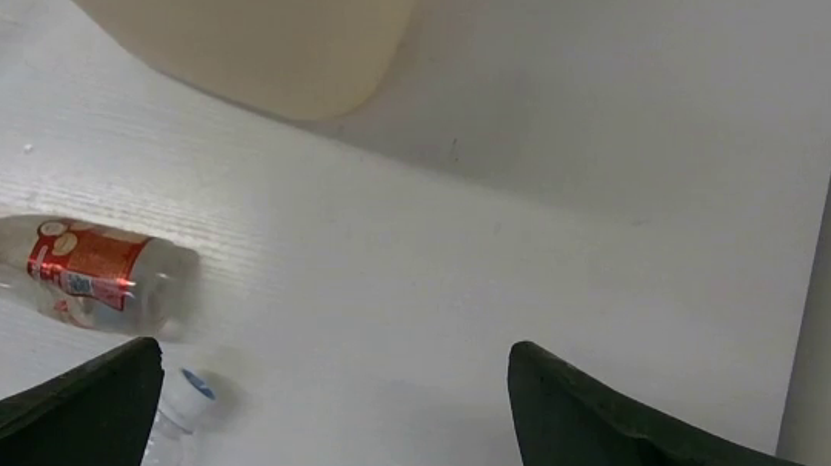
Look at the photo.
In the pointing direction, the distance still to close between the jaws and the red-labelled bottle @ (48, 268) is 0.123 m.
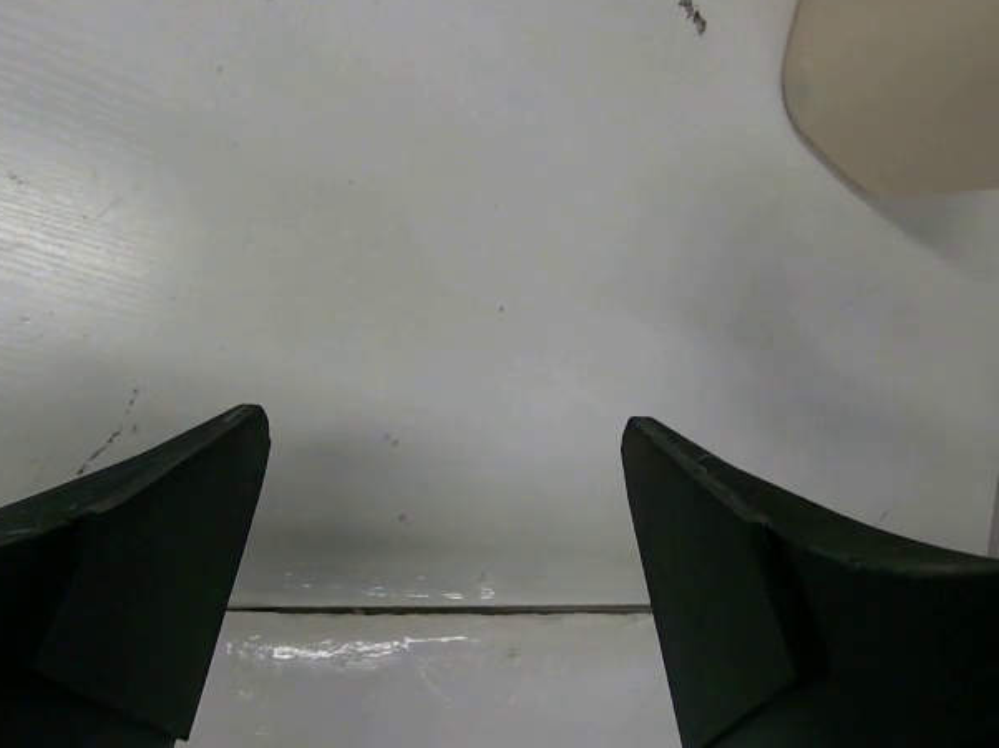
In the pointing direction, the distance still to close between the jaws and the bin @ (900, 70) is 0.311 m.
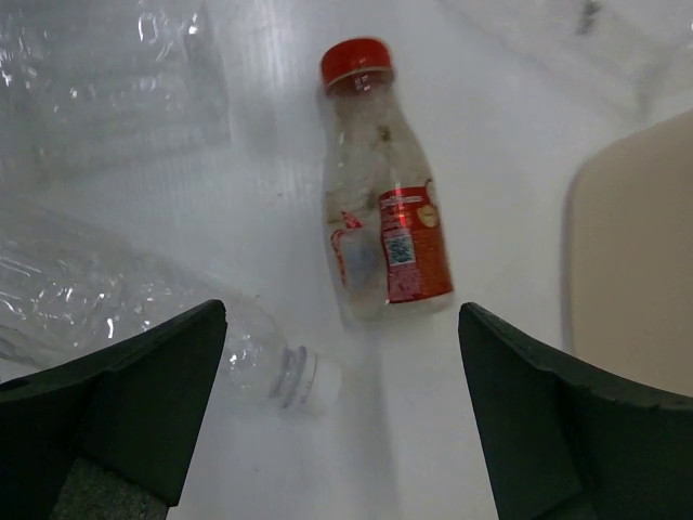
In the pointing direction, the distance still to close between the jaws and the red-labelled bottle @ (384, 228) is 0.065 m.
